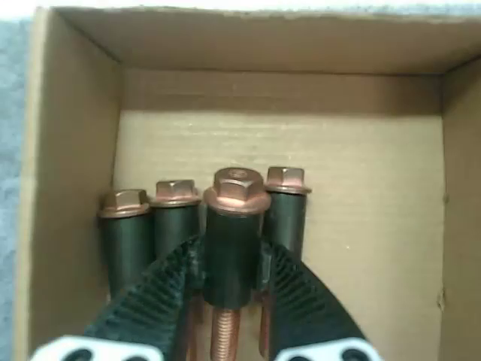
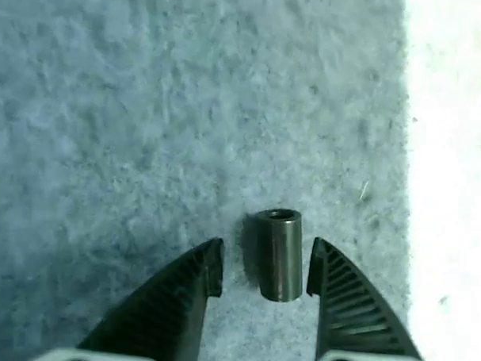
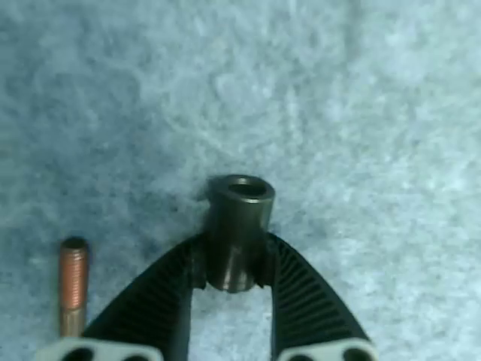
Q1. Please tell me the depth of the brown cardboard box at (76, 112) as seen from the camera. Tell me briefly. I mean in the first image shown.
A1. It's about 10.9 cm away.

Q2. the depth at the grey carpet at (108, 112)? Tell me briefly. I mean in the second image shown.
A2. Roughly 13.4 cm.

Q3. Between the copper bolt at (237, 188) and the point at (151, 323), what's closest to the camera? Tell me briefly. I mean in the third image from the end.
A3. Looks like the point at (151, 323).

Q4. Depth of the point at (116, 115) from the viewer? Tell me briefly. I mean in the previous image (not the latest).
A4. Maybe 13.5 cm.

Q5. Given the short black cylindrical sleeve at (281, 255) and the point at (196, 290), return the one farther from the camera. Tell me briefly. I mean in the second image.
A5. The farther one is the short black cylindrical sleeve at (281, 255).

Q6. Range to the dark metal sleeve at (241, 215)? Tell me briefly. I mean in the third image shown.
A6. Maybe 9.9 cm.

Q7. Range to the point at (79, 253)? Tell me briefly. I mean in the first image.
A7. The point at (79, 253) sits about 11.6 cm away.

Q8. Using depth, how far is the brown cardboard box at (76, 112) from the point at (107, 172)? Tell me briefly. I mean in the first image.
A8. Roughly 2.9 cm in a straight line.

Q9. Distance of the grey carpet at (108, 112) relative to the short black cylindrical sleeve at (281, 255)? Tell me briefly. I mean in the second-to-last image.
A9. Close to 8.6 cm.

